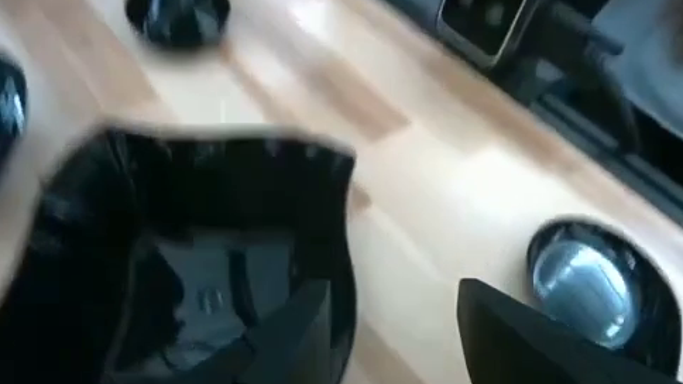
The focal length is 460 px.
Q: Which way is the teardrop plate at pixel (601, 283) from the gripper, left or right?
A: Right, no doubt.
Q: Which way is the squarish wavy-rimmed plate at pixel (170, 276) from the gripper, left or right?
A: Left, no doubt.
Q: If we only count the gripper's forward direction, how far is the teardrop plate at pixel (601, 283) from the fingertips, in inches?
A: Approx. 1.6 in.
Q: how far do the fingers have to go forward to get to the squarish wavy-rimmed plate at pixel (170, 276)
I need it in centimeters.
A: Roughly 3.7 cm ahead of the tips.
